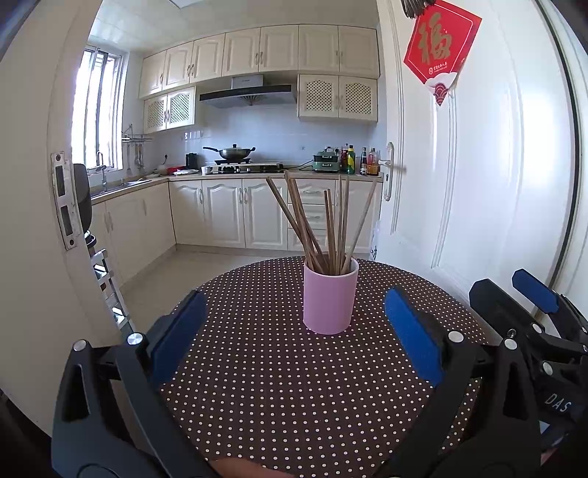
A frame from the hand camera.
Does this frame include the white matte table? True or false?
false
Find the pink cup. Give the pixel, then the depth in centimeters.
(x=330, y=296), 30.1cm
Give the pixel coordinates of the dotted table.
(x=257, y=386)
